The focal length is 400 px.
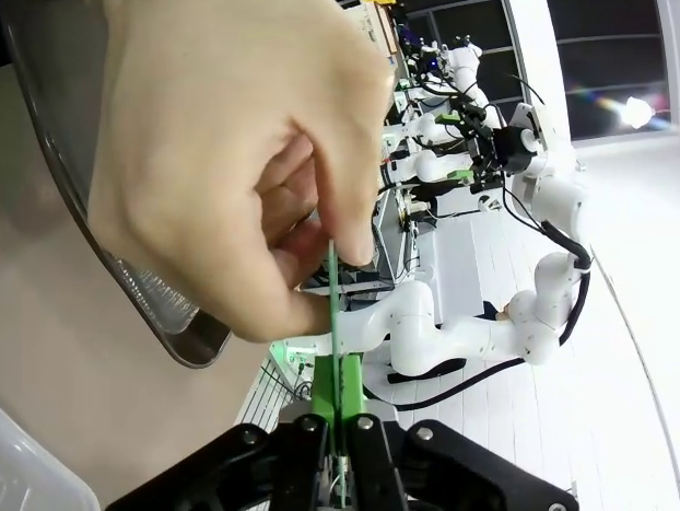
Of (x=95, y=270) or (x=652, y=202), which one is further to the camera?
(x=652, y=202)

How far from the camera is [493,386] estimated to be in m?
2.767

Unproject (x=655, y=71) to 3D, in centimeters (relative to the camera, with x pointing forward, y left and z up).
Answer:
(394.1, -460.2, 268.6)

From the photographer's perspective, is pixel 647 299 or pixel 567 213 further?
pixel 647 299

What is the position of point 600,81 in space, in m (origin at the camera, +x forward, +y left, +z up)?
(4.435, -3.780, 2.524)

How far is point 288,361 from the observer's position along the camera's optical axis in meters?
1.006

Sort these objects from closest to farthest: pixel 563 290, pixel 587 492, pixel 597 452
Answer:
pixel 563 290 → pixel 587 492 → pixel 597 452

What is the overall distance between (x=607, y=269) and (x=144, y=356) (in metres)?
3.813

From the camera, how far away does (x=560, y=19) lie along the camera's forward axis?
4190mm

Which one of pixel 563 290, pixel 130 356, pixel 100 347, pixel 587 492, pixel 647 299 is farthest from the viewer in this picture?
pixel 647 299

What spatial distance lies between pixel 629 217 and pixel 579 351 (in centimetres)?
189.0

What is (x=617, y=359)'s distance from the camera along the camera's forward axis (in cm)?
238.3

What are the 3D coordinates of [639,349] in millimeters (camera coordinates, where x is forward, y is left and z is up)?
(2316, -2265, -708)

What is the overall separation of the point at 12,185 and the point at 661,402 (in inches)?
126.97

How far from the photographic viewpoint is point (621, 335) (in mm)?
2515

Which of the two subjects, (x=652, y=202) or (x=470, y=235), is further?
(x=652, y=202)

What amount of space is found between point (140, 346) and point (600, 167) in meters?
5.524

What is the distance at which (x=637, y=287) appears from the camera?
2.757 metres

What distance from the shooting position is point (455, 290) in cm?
216.7

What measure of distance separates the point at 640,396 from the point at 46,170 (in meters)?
3.152

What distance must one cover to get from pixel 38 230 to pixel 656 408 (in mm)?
3146

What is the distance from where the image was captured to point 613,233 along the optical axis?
3391mm

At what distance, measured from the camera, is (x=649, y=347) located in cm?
229.6
